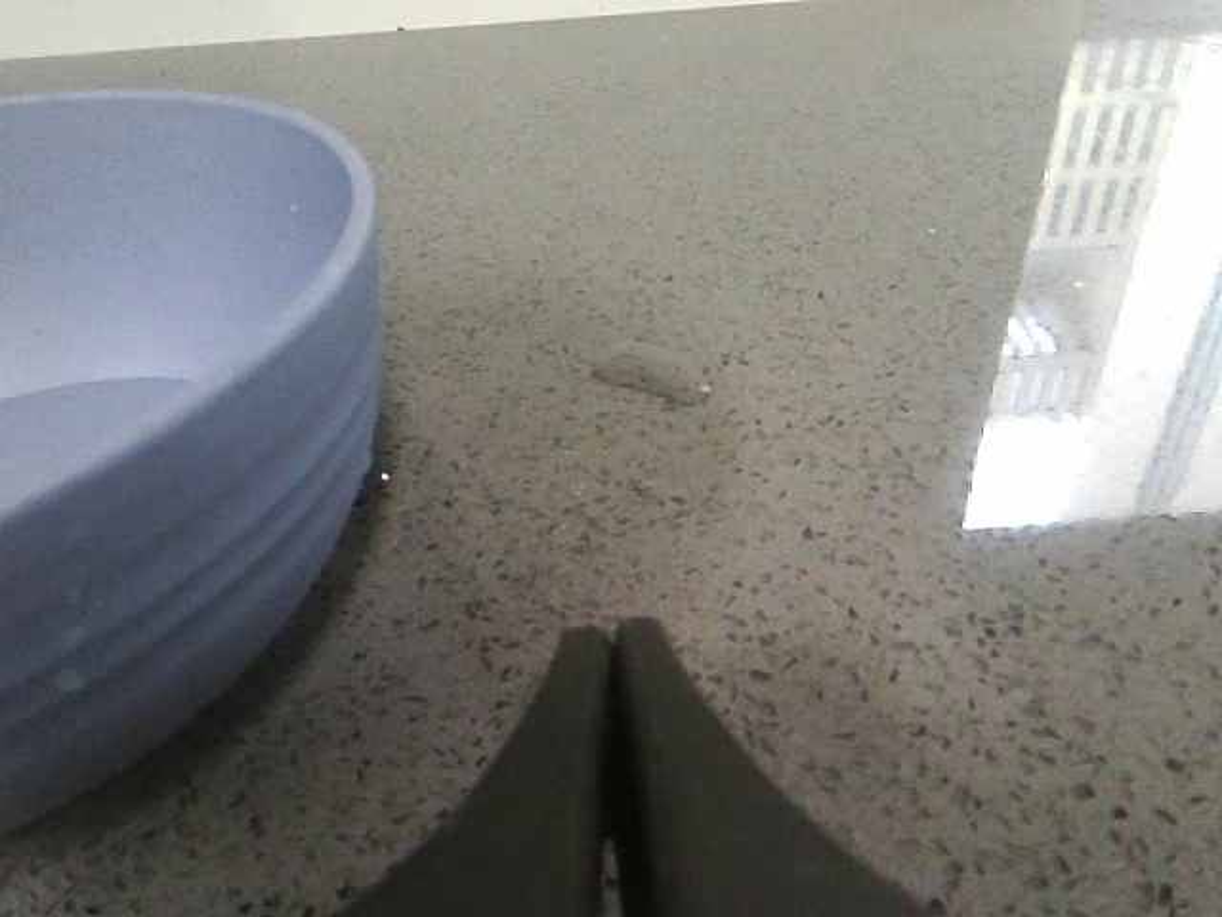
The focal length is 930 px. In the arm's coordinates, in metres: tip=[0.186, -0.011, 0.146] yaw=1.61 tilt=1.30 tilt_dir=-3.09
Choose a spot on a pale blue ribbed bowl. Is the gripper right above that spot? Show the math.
Pale blue ribbed bowl: at (153, 421)
Where the gripper would land: (642, 827)
Offset right in the picture ≈ -0.044 m
Offset up in the picture ≈ 0.003 m
Picture right, in the arm's axes = (cos(yaw), sin(yaw)) = (cos(1.61), sin(1.61)) = (-0.039, 0.999)
Picture up, in the arm's axes = (-sin(yaw), cos(yaw)) = (-0.999, -0.039)
Move = offset right · picture right + offset up · picture up = -0.044 · (-0.039, 0.999) + 0.003 · (-0.999, -0.039) = (-0.001, -0.044) m
Target = tip + move = (0.186, -0.011) + (-0.001, -0.044) = (0.185, -0.055) m
Length of the move = √((-0.001)² + (-0.044)²) = 0.044 m
Lined up (within 0.02 m)? 0.044 ≥ 0.02, so no
